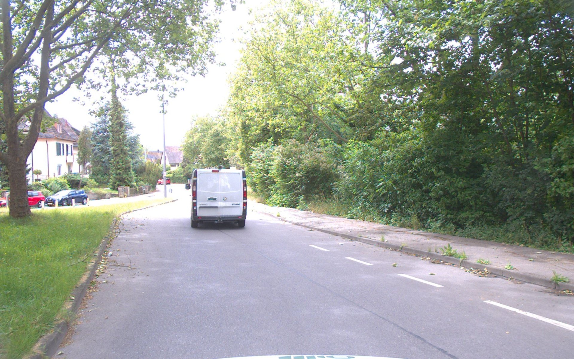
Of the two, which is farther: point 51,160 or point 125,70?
point 51,160

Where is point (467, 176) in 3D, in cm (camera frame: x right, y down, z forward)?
(500, 0, 1373)

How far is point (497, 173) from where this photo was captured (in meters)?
12.3

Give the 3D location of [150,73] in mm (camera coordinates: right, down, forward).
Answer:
(-5623, -3895, 19196)

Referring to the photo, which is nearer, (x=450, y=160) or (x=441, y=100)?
(x=450, y=160)

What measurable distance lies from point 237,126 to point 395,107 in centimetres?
2272

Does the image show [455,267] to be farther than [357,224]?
No

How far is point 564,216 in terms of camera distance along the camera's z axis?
10.1 metres

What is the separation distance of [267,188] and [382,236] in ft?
65.6

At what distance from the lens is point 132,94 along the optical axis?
20914mm

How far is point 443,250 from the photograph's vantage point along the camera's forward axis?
985cm

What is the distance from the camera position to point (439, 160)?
13.9m

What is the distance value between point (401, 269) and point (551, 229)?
3.92 metres

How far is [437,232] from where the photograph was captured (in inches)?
525

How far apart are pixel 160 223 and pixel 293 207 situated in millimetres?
9226

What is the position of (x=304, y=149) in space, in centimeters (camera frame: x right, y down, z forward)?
(71, -140, 2646)

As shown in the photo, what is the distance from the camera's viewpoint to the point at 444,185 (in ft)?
43.6

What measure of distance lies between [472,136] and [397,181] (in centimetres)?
435

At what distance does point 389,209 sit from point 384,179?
1.66m

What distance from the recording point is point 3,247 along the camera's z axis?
29.6 ft

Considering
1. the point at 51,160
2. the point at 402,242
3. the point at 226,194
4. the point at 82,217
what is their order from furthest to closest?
the point at 51,160, the point at 82,217, the point at 226,194, the point at 402,242

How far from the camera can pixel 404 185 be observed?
16.3m

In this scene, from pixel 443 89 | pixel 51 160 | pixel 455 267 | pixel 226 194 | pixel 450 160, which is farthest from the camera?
pixel 51 160
